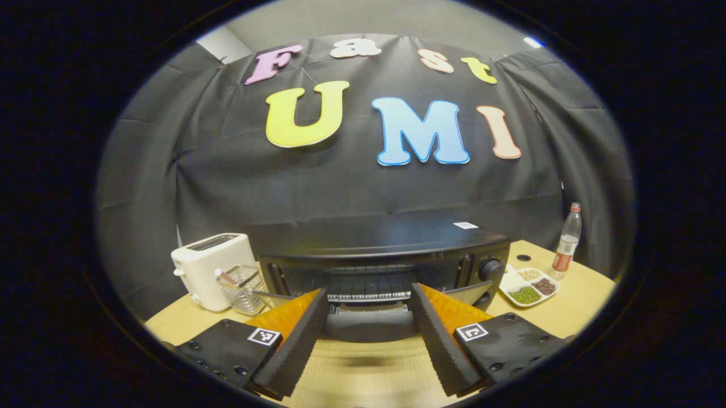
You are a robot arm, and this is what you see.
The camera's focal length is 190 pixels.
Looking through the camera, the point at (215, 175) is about 56.3 cm away.
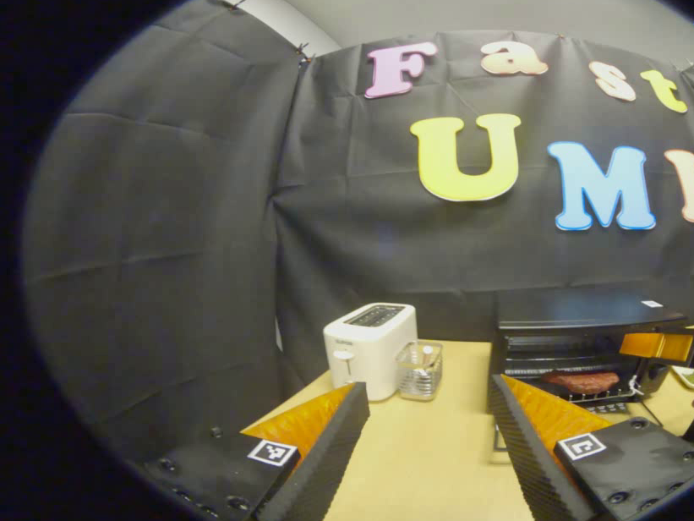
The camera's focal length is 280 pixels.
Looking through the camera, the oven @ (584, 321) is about 28.0 cm away.
